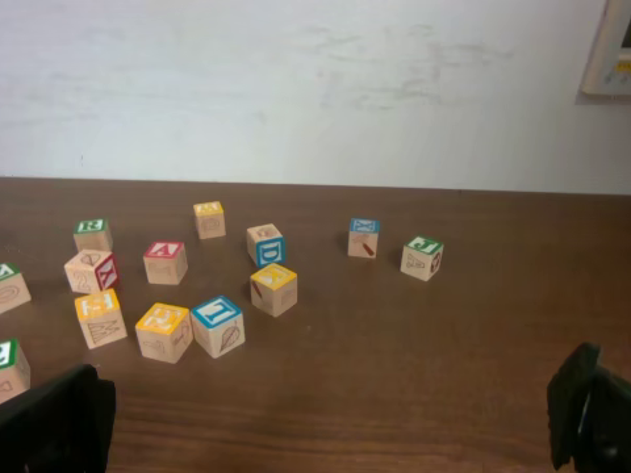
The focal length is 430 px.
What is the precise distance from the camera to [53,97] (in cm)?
58.0

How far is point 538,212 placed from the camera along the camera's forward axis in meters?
0.581

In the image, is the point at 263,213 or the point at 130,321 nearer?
the point at 130,321

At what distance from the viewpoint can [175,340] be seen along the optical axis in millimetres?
322

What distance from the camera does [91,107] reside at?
0.586 meters

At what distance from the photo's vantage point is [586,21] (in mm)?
531

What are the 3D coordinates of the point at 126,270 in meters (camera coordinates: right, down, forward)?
(-0.194, 0.035, 0.436)

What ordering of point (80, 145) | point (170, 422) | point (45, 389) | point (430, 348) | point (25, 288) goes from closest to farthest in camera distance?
point (45, 389) → point (170, 422) → point (430, 348) → point (25, 288) → point (80, 145)

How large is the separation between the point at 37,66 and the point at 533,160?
27.60 inches

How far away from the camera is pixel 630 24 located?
52.5 cm

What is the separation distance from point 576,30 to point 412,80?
8.26 inches

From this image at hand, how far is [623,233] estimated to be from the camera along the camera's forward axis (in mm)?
535

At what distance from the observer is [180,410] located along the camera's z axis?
0.955 feet

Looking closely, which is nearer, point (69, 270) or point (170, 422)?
point (170, 422)

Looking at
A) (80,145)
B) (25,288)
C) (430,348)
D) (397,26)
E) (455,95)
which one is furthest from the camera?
(80,145)

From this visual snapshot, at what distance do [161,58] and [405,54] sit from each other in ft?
1.047

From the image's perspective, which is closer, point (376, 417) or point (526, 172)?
point (376, 417)

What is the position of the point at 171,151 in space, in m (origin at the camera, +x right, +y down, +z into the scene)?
(-0.210, -0.124, 0.619)

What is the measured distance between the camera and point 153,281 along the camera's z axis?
1.364 ft

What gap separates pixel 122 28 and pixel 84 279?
34.1 cm

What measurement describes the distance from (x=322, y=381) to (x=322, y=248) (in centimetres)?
18.9

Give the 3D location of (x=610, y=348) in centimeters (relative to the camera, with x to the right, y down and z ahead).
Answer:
(24.6, 9.4, 35.5)

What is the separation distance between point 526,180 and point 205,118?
47.7cm
